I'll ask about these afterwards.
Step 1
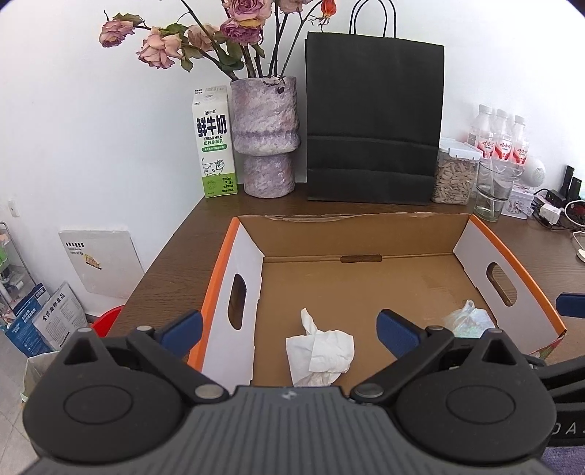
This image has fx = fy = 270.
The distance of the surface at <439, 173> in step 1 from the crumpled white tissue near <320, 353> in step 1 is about 45 centimetres.
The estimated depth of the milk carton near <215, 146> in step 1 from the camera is 52 centimetres.
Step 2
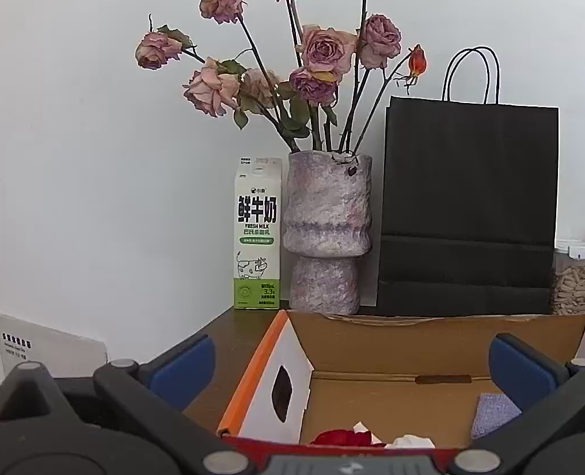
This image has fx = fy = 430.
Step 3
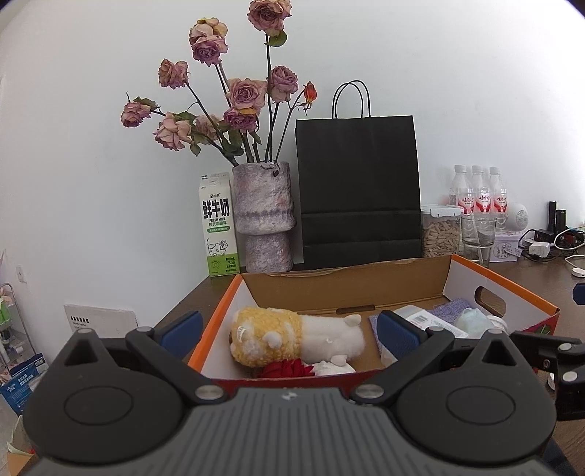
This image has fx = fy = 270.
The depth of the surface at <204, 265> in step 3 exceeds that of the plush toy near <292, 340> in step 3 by 50 centimetres.
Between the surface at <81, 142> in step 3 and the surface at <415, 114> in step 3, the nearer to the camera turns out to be the surface at <415, 114> in step 3.
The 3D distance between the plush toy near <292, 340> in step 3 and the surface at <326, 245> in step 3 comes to 35 centimetres.
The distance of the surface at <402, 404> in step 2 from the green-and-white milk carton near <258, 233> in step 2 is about 37 centimetres.
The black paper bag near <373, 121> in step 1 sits 45 centimetres from the camera.
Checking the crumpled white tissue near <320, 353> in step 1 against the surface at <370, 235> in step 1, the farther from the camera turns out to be the surface at <370, 235> in step 1.
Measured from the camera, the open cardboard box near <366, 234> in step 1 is 36 centimetres away.
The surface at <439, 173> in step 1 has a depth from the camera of 49 centimetres.
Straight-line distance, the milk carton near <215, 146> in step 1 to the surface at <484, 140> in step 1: 60 centimetres.
